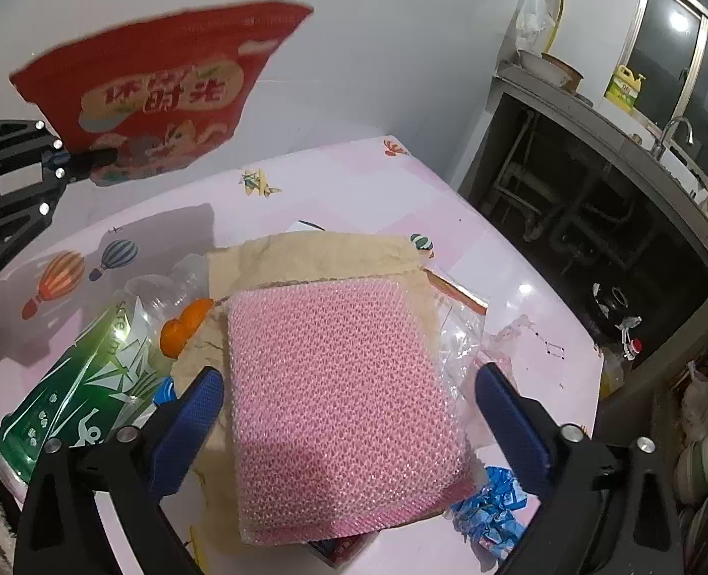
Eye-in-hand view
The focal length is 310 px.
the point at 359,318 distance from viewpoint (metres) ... 0.124
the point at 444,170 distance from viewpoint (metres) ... 1.059
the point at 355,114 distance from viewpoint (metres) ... 0.543
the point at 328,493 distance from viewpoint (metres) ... 0.083
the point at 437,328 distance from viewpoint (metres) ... 0.156
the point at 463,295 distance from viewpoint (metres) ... 0.177
